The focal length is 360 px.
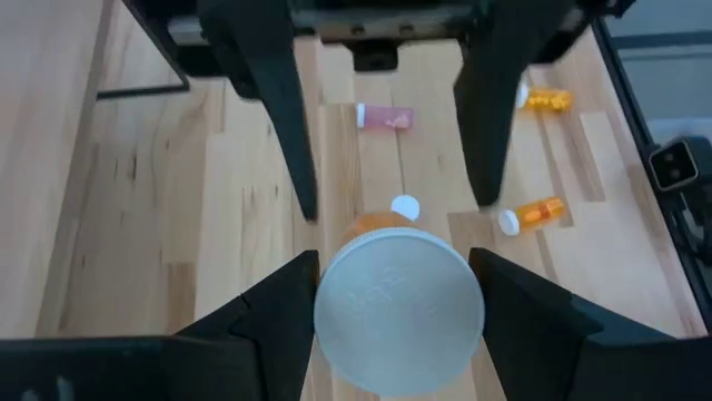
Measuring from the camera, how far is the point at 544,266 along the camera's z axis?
1.213 ft

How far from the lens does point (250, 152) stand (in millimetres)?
415

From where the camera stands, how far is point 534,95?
16.70 inches

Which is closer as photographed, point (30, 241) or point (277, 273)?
point (277, 273)

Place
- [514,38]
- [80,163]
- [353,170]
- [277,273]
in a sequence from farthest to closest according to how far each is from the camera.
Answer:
[353,170] > [80,163] > [514,38] > [277,273]

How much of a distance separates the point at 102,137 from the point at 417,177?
373 mm

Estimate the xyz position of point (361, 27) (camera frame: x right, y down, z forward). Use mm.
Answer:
(1, -77, 156)

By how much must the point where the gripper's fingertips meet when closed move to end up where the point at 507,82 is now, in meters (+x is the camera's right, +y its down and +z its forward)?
(0.045, -0.064, 0.024)

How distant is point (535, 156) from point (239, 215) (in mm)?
340

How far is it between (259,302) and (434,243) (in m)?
0.046

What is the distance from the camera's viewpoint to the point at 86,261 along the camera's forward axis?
0.372m

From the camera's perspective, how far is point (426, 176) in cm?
40.5

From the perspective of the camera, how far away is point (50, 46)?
281mm

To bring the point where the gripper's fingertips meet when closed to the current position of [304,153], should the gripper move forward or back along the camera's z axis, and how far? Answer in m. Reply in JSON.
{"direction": "forward", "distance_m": 0.018}

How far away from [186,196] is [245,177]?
67mm

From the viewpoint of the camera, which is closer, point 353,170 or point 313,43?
point 353,170

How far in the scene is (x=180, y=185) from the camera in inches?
15.79

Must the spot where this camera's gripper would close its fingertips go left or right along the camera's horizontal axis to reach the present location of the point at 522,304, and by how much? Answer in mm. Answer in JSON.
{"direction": "right", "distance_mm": 24}

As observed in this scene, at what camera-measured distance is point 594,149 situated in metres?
0.416

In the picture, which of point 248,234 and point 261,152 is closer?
point 248,234

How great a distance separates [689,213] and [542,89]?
20.3 cm

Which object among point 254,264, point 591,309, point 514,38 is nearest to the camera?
point 591,309

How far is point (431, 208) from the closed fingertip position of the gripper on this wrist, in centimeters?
29.0

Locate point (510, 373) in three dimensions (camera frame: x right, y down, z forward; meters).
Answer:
(0.035, 0.039, 0.082)

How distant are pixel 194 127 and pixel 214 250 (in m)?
0.155

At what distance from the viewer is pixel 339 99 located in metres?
0.439

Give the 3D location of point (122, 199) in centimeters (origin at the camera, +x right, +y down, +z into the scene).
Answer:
(-26.2, -0.4, 39.5)
